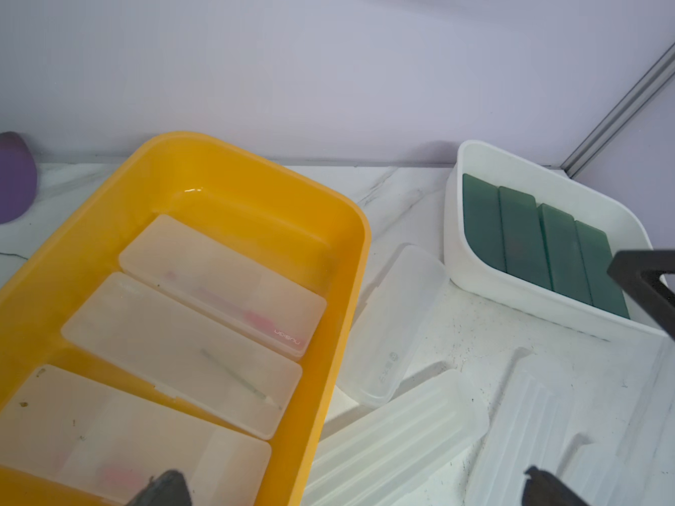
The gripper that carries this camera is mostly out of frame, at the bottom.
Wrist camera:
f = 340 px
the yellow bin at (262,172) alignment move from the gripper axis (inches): left 4.5; up 1.3
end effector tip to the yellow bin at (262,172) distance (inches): 14.4
